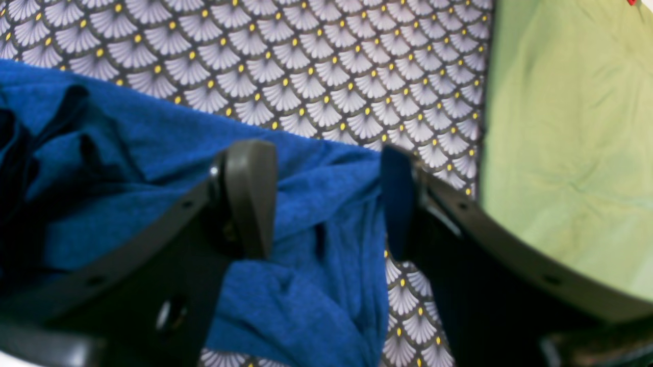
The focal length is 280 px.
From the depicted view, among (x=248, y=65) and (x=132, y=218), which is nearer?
(x=132, y=218)

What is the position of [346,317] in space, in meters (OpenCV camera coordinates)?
(0.014, 0.097, 0.204)

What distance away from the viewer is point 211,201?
0.08 meters

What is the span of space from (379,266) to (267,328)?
4.04 inches

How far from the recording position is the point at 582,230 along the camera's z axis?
12.04 inches

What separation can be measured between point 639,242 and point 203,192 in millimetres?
488

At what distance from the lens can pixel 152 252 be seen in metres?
0.06

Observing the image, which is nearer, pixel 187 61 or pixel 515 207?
pixel 187 61

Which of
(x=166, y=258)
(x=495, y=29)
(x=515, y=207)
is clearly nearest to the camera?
(x=166, y=258)

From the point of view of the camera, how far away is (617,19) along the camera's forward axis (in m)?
0.39

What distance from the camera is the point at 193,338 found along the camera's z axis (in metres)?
0.08

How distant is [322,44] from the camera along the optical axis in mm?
253

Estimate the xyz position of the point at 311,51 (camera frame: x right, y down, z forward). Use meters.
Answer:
(-0.014, -0.118, 0.249)

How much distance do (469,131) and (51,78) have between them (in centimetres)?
34.3

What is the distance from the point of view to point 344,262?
0.737ft

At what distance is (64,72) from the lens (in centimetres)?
18.5

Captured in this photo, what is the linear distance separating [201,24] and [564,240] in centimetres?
41.0

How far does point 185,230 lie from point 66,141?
16.0 centimetres

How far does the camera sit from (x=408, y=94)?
273 mm

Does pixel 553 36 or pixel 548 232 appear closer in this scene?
pixel 548 232

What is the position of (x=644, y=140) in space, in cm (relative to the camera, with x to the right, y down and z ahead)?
(41.8, -5.7, 36.1)

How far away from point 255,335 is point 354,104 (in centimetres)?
19.9

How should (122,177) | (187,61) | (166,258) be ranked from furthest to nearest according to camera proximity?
1. (187,61)
2. (122,177)
3. (166,258)
